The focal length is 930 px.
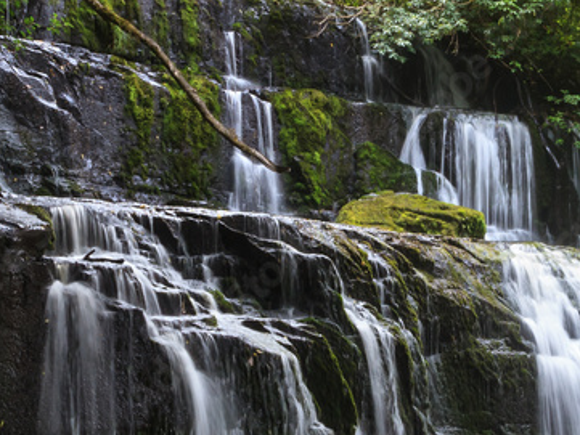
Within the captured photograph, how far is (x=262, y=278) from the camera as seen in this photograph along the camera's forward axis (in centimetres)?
1160

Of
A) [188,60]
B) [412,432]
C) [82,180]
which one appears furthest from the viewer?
[188,60]

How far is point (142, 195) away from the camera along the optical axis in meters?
15.1

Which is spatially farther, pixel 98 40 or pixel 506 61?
pixel 506 61

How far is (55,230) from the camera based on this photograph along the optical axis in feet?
35.3

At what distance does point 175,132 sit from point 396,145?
4.71 meters

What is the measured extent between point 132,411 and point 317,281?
9.96 ft

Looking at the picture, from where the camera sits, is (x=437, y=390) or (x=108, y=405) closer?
(x=108, y=405)

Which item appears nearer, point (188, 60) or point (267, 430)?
point (267, 430)

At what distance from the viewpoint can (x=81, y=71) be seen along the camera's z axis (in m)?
15.1

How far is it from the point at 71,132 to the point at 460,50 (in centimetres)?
1004

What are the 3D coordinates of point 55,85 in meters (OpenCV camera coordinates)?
(-3.48, -1.93, 14.61)

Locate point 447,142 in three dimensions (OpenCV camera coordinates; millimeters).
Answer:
(3181, -1488, 18622)

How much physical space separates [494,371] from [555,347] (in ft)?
4.24

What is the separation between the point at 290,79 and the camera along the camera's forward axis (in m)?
18.9

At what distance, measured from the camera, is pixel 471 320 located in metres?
12.7

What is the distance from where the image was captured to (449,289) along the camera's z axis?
1280cm

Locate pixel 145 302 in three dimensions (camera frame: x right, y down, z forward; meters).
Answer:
(-1.58, 0.96, 10.40)

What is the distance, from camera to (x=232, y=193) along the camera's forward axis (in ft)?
52.9

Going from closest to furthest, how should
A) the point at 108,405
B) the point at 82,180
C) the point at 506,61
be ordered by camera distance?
1. the point at 108,405
2. the point at 82,180
3. the point at 506,61

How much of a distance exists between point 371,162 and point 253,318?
24.7ft

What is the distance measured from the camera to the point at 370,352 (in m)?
11.5

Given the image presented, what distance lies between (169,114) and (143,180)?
1.28m
